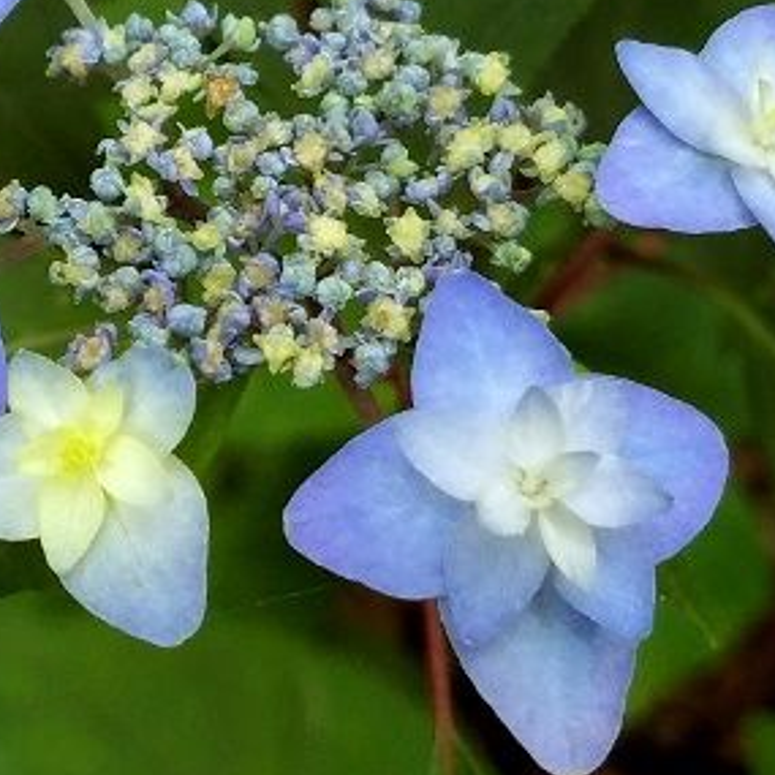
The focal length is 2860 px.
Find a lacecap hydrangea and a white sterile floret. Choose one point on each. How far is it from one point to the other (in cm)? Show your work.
Lacecap hydrangea: at (297, 284), depth ≈ 24.2 cm
White sterile floret: at (91, 488), depth ≈ 23.8 cm
Offset across the image ≈ 2.4 cm
Depth offset = 24.2 - 23.8 = 0.4 cm
Straight-line distance = √(offset across the image² + depth offset²) = √(2.4² + 0.4²) = 2.4 cm
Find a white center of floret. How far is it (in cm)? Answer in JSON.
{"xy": [561, 488], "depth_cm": 22.8}
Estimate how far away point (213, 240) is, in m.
0.244
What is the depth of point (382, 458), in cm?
23.1
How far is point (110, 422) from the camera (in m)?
0.239
